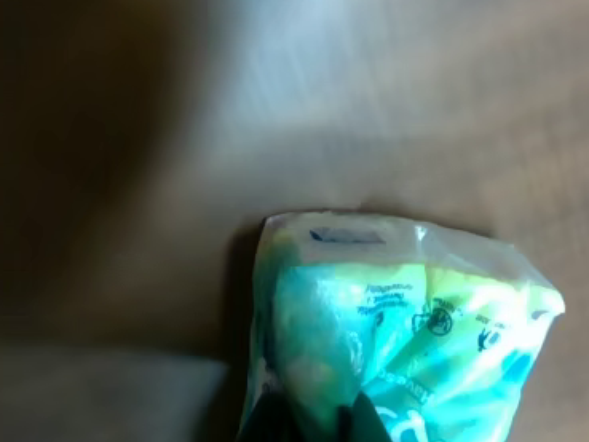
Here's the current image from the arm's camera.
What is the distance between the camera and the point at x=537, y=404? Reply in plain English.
133 millimetres from the camera.
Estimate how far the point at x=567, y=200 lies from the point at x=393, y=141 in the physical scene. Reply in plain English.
~44 millimetres
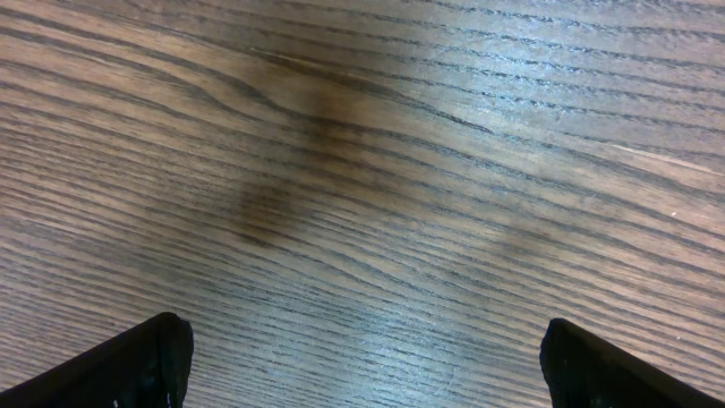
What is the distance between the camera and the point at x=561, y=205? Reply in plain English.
113 millimetres from the camera.
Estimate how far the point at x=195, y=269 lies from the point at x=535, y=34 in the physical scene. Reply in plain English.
~129 millimetres
